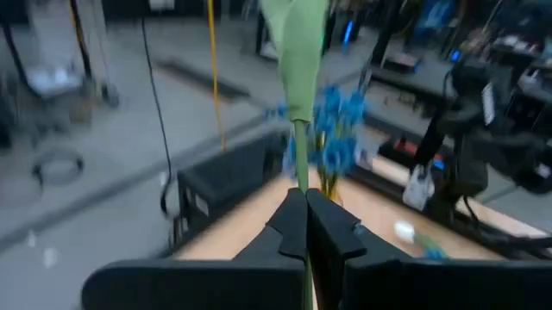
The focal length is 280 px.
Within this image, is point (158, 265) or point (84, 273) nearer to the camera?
point (158, 265)

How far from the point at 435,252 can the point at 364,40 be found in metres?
5.28

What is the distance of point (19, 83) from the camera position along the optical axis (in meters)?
2.51

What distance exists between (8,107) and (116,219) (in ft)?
4.48

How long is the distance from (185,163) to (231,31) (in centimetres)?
438.4

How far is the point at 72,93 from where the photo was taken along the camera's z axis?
242.1 centimetres

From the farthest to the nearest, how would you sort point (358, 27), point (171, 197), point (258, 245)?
point (358, 27), point (171, 197), point (258, 245)

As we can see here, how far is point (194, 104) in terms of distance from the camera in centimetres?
289.2

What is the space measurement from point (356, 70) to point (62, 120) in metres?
4.16

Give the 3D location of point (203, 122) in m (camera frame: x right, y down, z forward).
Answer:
(-0.695, -0.329, 2.615)

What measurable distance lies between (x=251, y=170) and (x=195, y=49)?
12.832ft

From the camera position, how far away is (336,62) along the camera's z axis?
196.61 inches

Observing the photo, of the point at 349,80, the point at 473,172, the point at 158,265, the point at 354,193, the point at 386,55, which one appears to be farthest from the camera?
the point at 349,80

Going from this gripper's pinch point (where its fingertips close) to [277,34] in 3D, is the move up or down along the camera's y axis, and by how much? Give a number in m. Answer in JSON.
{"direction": "up", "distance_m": 0.071}

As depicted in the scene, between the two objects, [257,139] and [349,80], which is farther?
[349,80]

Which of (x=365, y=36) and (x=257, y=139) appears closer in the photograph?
(x=257, y=139)

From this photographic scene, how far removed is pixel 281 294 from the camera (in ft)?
0.11

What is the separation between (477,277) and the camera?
34 mm

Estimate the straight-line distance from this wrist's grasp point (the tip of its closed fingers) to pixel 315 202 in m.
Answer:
0.02

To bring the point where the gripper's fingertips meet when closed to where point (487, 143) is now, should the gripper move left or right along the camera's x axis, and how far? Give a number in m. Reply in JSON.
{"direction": "right", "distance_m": 0.270}

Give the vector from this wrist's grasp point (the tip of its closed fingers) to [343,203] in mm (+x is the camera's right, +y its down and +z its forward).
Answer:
(145, 90, 555)

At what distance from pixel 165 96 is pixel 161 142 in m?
0.90

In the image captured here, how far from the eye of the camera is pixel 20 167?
1771 millimetres

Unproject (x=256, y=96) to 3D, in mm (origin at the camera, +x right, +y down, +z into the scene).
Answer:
(-257, -731, 3304)

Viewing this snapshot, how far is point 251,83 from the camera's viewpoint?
11.795 feet

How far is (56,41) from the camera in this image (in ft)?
9.60

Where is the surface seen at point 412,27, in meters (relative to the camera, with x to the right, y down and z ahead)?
(0.501, -0.488, 1.032)
